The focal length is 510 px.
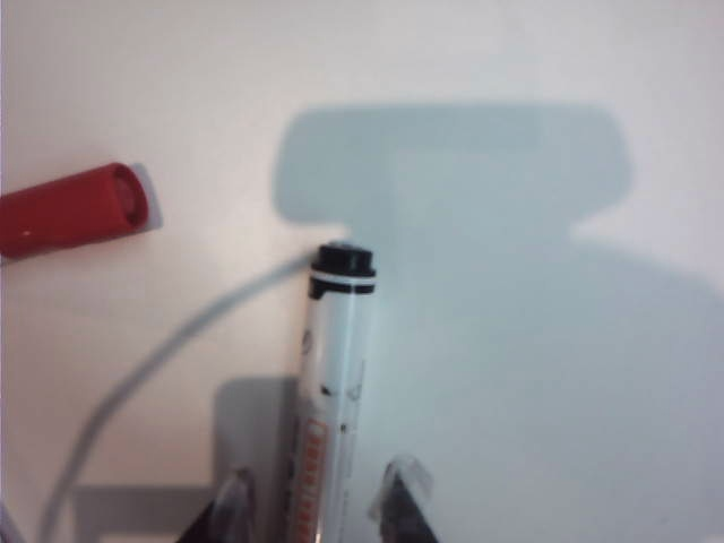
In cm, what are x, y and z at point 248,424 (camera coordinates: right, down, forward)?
(-3.1, 3.9, 13.1)

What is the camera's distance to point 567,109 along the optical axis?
0.12 meters

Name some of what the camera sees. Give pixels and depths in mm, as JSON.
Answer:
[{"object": "red marker", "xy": [71, 210], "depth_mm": 112}, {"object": "black marker", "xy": [330, 396], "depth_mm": 115}]

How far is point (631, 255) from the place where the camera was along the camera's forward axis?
12.5 cm

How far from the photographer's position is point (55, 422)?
131mm

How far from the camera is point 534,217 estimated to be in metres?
0.12

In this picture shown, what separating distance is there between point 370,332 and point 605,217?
0.06 m

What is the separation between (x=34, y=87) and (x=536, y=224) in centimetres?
12.3

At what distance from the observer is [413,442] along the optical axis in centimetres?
13.2

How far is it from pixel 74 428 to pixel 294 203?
0.08 metres

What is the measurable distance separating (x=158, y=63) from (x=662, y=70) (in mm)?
117

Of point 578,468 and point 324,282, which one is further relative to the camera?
point 578,468

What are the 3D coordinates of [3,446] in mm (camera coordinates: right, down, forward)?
(-94, 45, 132)

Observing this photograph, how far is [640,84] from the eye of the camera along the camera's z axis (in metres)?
0.12

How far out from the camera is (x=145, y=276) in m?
0.13

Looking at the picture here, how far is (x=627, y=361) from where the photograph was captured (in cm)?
12.9
